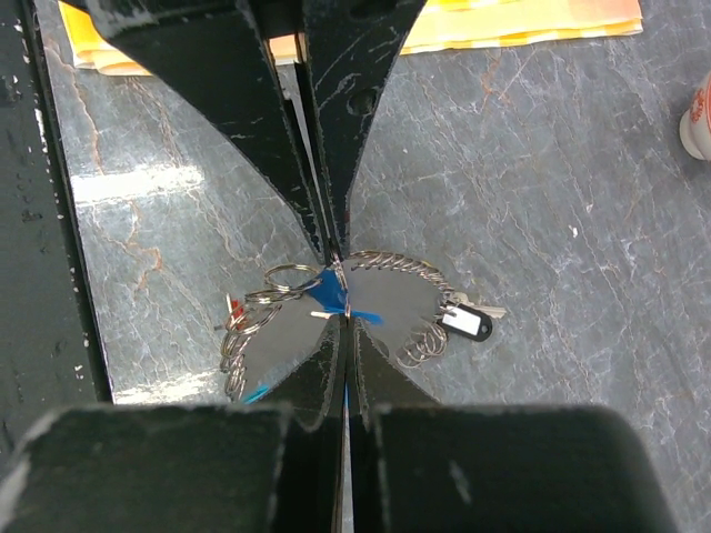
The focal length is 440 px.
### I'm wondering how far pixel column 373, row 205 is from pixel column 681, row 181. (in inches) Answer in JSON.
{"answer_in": 11.4}

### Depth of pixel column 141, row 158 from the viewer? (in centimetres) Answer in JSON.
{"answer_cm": 26.8}

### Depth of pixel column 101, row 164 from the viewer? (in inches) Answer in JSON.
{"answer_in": 10.3}

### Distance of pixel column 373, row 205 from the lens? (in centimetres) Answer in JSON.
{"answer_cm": 30.6}

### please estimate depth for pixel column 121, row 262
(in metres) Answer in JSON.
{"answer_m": 0.262}

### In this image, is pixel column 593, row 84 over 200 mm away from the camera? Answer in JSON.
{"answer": true}

